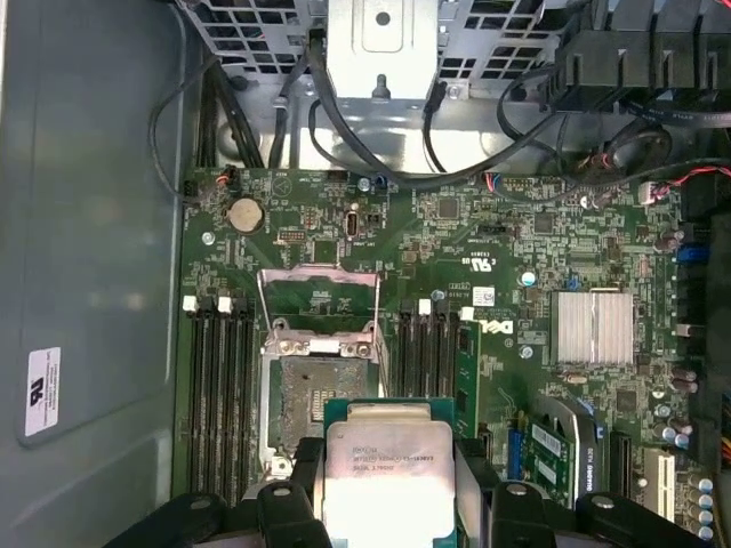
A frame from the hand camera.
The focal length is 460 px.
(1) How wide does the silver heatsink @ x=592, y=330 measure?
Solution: Looks like 45 mm.
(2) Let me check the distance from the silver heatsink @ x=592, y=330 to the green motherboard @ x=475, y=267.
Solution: 76 mm or so.
